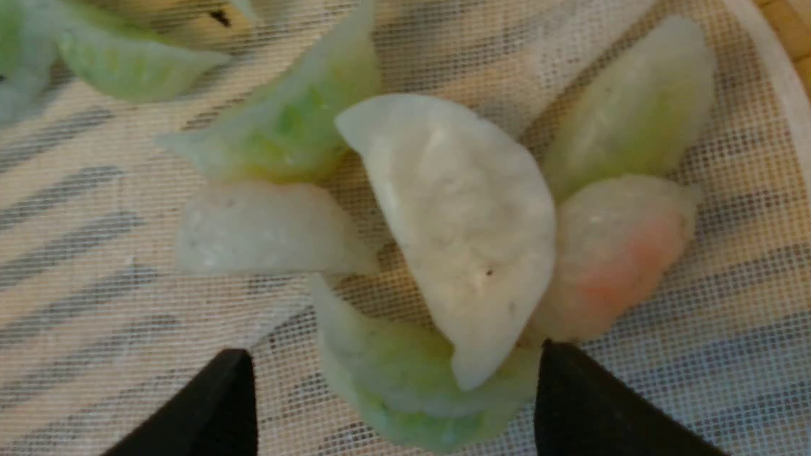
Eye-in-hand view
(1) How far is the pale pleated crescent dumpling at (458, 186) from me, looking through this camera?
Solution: About 5.3 in
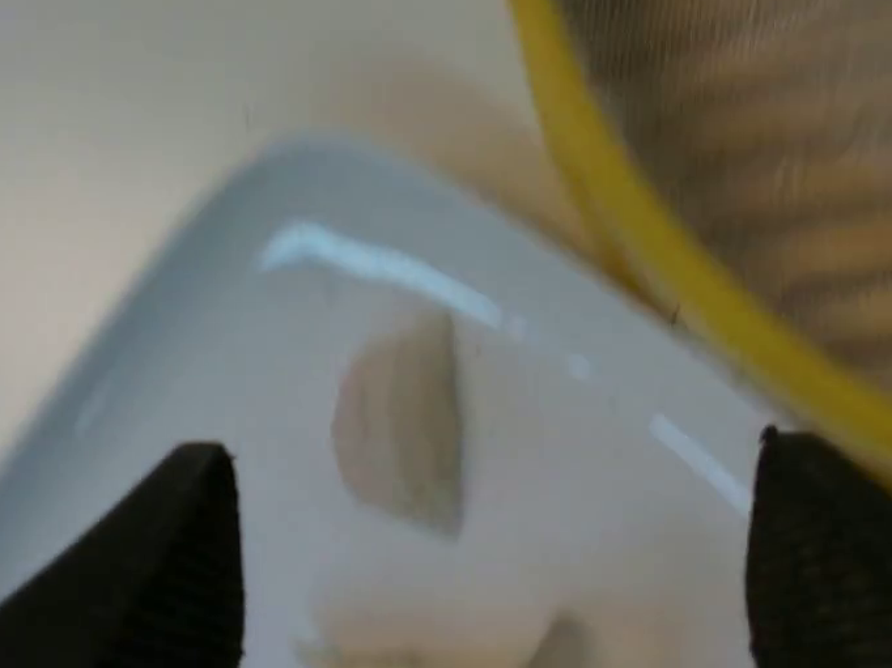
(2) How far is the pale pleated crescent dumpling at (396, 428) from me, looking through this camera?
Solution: About 11.3 in
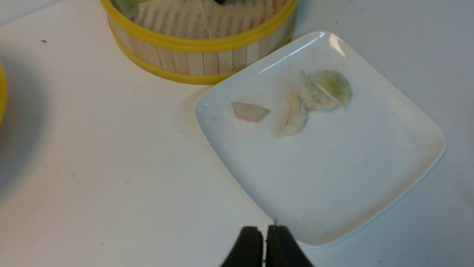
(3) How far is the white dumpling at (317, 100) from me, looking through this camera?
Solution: About 19.6 in
